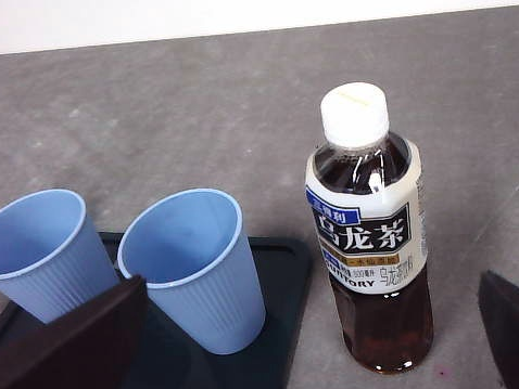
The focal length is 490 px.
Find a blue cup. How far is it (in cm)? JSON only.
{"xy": [13, 259], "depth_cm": 36.8}
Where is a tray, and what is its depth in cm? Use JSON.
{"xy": [181, 385], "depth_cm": 35.0}
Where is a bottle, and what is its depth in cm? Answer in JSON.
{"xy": [365, 190], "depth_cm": 22.4}
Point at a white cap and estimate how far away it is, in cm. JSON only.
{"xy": [353, 108], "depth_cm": 21.6}
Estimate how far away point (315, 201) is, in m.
0.24
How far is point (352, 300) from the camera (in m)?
0.28
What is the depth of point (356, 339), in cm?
31.7
